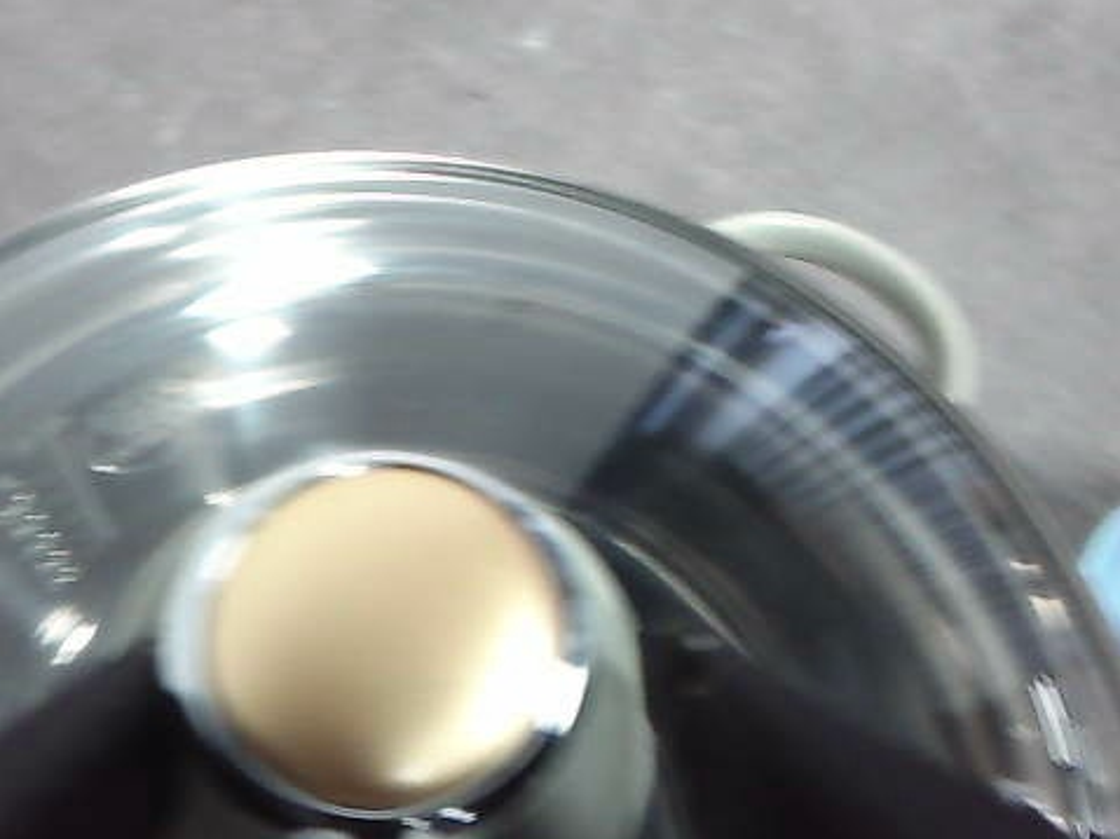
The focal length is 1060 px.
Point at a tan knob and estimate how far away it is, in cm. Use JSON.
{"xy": [387, 612], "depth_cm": 12.2}
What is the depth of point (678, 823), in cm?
17.1
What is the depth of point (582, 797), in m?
0.13
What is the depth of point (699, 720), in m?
0.12
